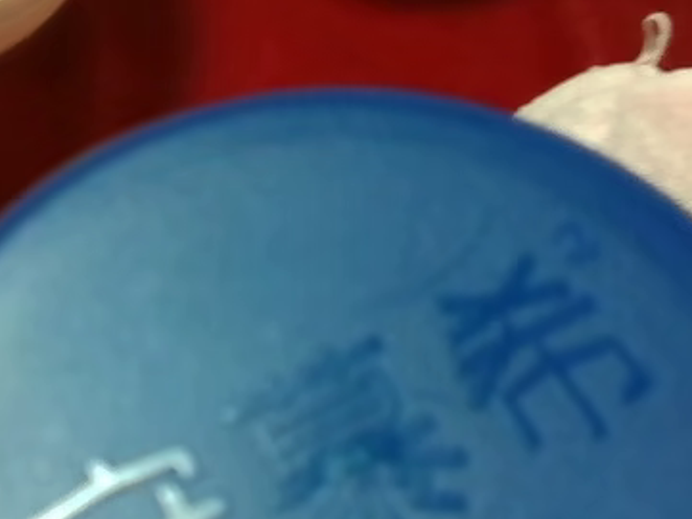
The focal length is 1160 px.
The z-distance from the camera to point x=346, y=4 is 415 mm.
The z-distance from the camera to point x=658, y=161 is 315 mm.
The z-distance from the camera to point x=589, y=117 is 325 mm.
